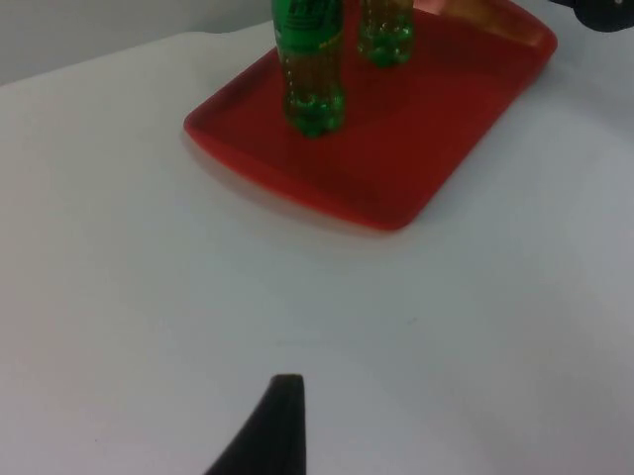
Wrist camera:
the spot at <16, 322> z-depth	474 mm
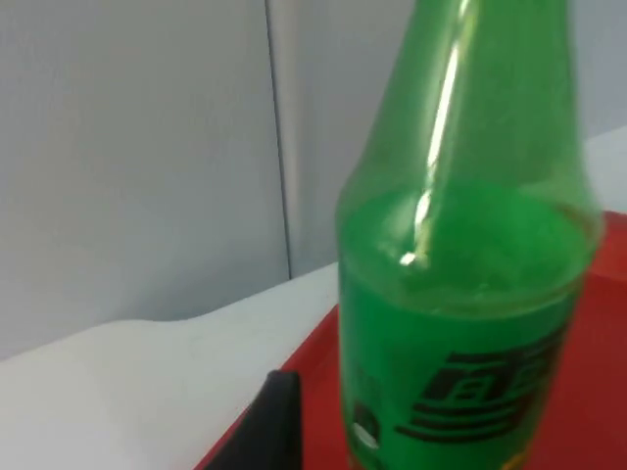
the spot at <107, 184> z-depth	335 mm
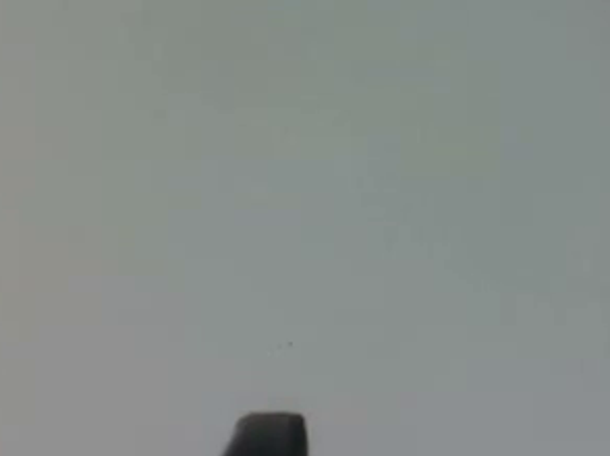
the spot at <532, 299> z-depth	459 mm
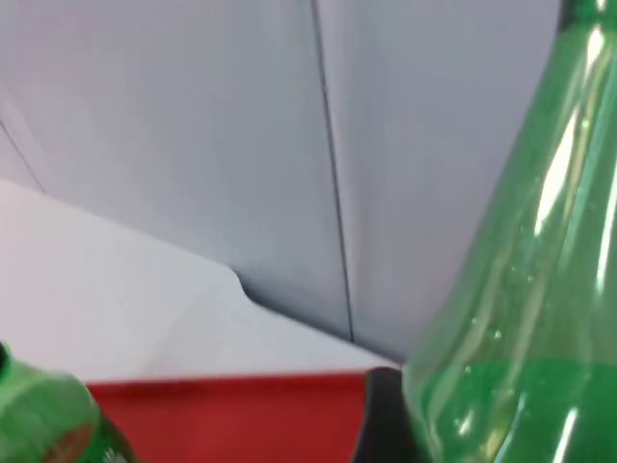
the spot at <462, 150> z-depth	341 mm
